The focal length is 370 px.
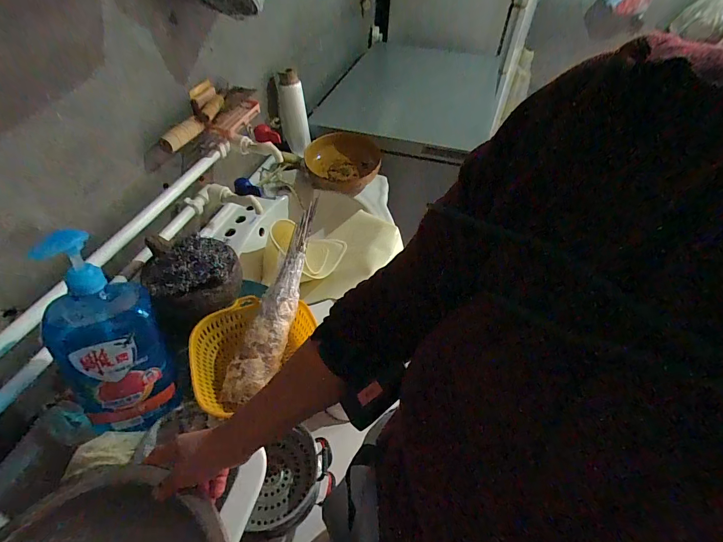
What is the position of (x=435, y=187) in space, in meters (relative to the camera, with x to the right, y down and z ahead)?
(0.206, -0.233, 1.033)

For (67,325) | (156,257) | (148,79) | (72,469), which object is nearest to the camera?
(67,325)

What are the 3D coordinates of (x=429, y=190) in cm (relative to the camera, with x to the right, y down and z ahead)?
(19.0, -22.6, 103.6)

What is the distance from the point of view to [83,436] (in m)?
0.510

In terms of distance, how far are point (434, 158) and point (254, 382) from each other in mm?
785

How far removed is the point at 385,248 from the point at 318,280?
167 mm

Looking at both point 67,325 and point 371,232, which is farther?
point 371,232

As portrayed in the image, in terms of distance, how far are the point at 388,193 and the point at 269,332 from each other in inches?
23.00

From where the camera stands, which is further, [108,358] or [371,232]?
[371,232]

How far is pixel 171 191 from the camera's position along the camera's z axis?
0.649 metres

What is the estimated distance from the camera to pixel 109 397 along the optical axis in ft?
1.519

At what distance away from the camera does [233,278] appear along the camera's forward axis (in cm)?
60.0

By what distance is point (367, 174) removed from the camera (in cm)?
102.0

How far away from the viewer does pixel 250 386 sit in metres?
0.542

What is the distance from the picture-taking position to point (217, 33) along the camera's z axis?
0.769 m

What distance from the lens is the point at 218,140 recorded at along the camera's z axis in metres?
0.750

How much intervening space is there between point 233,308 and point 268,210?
39.2 centimetres

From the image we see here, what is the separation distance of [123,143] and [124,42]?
149 millimetres

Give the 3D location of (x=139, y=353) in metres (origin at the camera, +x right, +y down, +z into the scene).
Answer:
(-0.268, 0.100, 0.447)

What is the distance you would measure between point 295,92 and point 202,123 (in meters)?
0.399

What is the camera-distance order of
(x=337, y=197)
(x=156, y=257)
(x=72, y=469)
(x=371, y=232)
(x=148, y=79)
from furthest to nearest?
(x=337, y=197) > (x=371, y=232) > (x=148, y=79) > (x=156, y=257) > (x=72, y=469)

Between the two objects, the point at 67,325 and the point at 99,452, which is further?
the point at 99,452

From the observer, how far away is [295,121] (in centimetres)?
106.3
